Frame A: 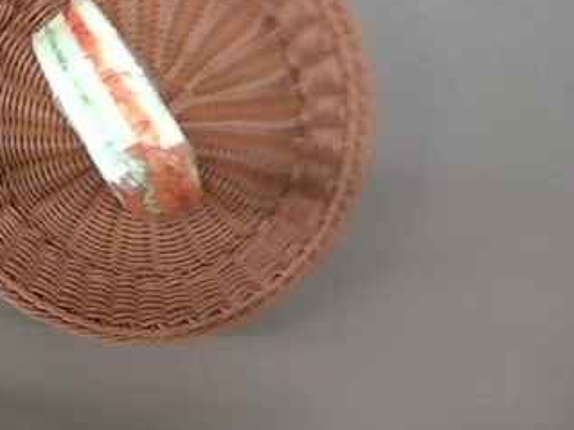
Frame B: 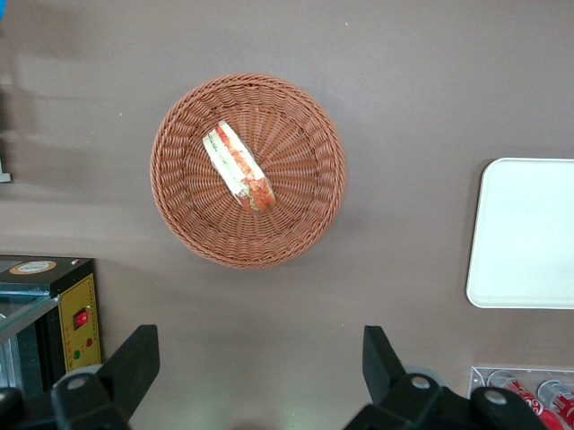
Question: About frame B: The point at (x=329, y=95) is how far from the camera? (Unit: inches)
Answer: approx. 21.6 inches

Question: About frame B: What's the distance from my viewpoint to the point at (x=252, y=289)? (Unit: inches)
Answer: approx. 24.5 inches

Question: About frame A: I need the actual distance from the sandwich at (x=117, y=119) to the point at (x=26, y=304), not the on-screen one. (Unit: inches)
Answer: approx. 6.3 inches

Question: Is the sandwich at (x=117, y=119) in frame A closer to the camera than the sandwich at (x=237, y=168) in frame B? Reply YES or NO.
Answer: YES

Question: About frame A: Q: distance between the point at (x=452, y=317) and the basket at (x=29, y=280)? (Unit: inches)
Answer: approx. 12.6 inches

